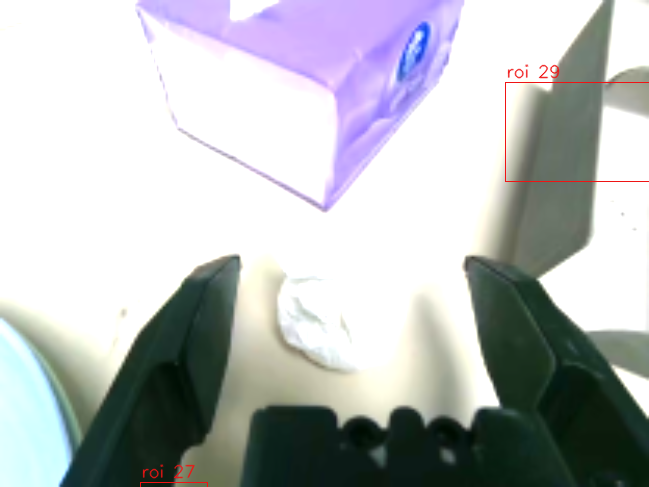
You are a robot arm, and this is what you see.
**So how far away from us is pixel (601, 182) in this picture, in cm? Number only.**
18.6

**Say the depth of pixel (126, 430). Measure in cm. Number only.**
6.4

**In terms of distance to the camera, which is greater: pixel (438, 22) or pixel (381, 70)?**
pixel (438, 22)

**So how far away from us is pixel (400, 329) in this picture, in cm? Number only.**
14.9

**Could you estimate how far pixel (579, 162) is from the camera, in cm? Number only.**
12.9

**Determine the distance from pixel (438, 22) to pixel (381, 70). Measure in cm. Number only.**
5.0

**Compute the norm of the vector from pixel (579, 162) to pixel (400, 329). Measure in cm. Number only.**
8.2

